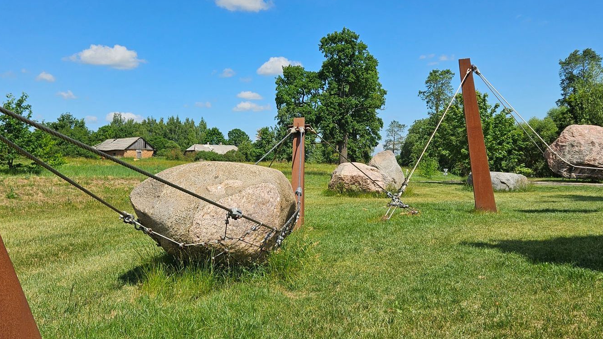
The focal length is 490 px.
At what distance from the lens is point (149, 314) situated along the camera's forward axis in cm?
457

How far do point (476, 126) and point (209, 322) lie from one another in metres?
9.14

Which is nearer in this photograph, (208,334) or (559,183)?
(208,334)

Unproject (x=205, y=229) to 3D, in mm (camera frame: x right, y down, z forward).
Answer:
(-1050, 658, 5394)

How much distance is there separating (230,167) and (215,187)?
1.58ft

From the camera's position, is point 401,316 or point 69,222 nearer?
point 401,316

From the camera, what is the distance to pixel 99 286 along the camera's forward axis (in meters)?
6.10

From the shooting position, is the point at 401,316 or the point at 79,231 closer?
the point at 401,316

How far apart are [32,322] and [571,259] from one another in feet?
21.0

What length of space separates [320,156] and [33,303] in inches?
1905

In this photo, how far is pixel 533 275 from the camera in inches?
228

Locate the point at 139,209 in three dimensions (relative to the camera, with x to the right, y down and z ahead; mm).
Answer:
(-1824, 452, 5574)

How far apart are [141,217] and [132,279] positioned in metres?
1.17

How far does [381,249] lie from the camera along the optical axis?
7.88 meters

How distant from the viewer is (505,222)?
1052 cm

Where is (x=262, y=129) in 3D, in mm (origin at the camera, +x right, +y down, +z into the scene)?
(-4784, -4899, 61166)

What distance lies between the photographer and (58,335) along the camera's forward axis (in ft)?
13.2

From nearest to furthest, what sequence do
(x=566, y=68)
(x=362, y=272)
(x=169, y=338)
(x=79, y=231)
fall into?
(x=169, y=338) < (x=362, y=272) < (x=79, y=231) < (x=566, y=68)

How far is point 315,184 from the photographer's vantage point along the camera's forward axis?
26149mm

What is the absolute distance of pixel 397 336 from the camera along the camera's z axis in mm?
4001

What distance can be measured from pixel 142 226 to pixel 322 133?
39.0 m

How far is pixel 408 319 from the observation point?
446 cm

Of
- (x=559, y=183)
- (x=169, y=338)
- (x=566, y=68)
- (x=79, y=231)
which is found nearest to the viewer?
(x=169, y=338)
